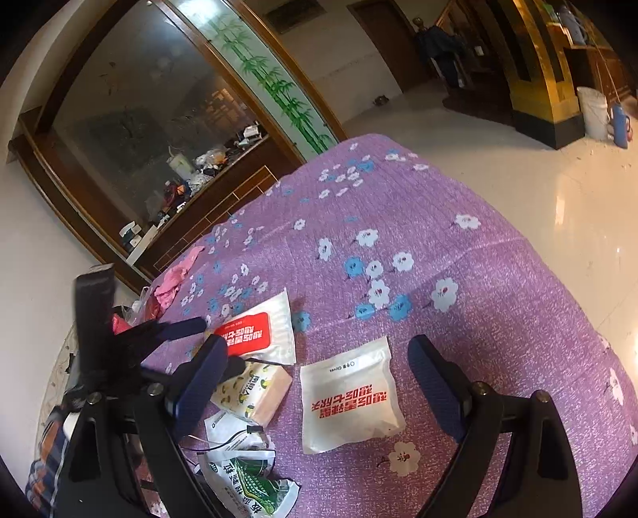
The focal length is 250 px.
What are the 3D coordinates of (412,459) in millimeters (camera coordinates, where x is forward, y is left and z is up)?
(104, -56, -113)

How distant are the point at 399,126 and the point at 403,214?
9.160ft

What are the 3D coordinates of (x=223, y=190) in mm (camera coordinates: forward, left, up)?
(1067, 452, 369)

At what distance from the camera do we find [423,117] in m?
2.236

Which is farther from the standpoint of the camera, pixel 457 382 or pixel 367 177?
pixel 367 177

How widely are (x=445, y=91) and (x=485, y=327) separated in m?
3.927

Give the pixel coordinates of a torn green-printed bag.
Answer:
[251,482]

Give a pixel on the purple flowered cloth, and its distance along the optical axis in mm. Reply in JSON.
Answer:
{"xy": [439, 239], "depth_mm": 191}

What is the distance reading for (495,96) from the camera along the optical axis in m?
1.360

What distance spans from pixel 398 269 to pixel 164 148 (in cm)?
140.2

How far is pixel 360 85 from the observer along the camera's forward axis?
3237 mm

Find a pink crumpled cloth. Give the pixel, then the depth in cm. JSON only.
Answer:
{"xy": [176, 279], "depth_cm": 52.9}

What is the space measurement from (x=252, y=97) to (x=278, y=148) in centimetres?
27.6

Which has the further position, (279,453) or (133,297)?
(133,297)

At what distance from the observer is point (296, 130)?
109.1cm

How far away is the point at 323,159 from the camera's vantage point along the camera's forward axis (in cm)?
52.4

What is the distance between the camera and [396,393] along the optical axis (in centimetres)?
13.7

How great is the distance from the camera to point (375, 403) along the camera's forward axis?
13.7 cm

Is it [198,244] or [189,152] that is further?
[189,152]

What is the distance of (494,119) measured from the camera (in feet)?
4.734
